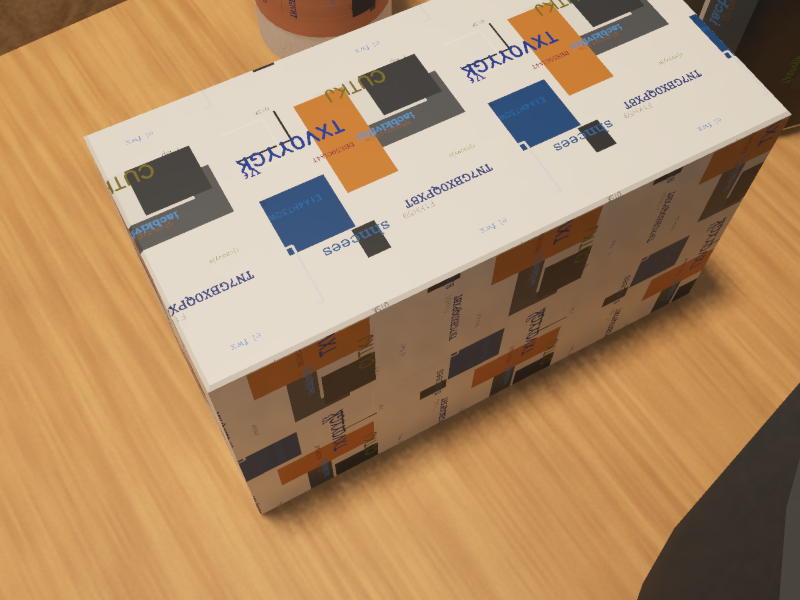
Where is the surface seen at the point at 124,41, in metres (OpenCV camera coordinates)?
(-0.092, -0.087, 0.315)

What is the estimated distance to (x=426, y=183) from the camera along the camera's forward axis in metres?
0.19

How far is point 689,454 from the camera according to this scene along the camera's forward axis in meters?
0.25

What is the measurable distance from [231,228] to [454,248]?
0.04m

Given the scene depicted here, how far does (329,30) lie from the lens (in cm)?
29.4

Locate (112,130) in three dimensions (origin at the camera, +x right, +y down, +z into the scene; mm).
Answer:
(-60, -35, 196)

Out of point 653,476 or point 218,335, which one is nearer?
point 218,335

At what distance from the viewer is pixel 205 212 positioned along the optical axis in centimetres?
18.6

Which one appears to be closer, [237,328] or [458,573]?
[237,328]

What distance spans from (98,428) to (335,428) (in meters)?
0.07

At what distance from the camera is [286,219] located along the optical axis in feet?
0.61

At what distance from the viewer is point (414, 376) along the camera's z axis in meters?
0.21

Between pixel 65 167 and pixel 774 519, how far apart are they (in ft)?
0.77

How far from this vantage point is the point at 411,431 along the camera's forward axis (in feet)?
0.80

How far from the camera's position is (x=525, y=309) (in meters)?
0.21

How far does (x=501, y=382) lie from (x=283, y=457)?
66 millimetres

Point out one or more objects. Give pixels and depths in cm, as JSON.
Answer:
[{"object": "box", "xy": [430, 213], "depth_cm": 18.7}]

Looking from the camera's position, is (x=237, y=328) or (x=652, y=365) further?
(x=652, y=365)
